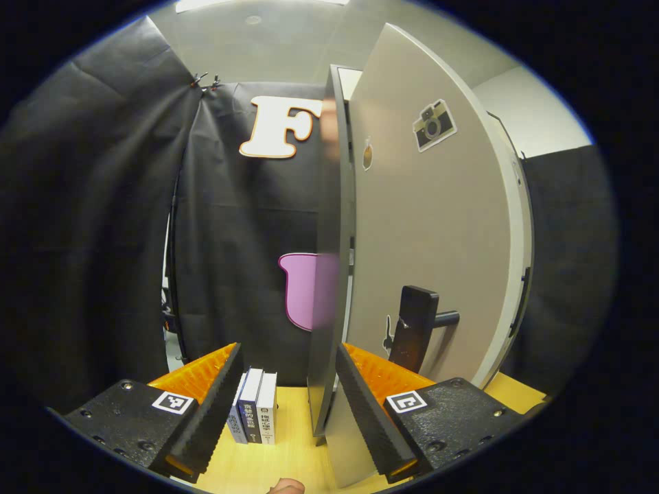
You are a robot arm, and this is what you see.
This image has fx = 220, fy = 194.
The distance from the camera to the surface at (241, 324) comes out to 0.61 m.
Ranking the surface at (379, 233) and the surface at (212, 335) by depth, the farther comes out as the surface at (212, 335).
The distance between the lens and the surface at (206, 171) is 0.57 m.
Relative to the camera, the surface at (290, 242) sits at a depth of 0.63 m.
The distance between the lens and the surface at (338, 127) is 0.32 m.
